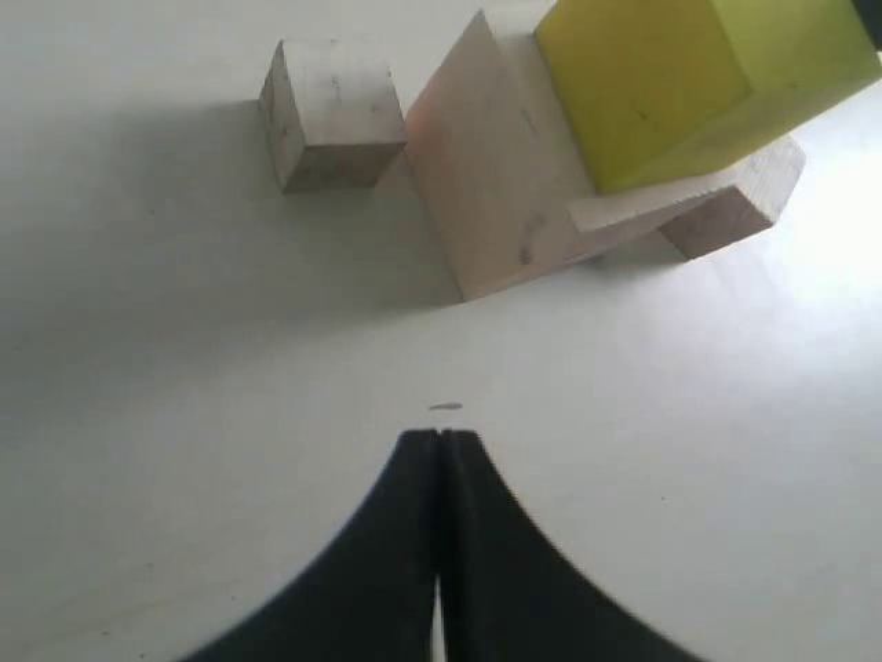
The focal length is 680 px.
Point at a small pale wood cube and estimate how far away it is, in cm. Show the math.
Pixel: (328, 99)
Edge pixels: (327, 40), (336, 188)
Apparent size = sqrt((336 - 327)^2 + (188 - 40)^2) = 148 px
Real size ≈ 5.2 cm
Distance from the camera = focal length * real size / apparent size = 680 * 5.2 / 148 = 23.9 cm
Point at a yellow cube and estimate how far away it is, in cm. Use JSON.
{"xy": [675, 88], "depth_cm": 17.7}
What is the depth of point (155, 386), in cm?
22.0
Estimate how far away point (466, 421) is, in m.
0.262
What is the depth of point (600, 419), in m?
0.287
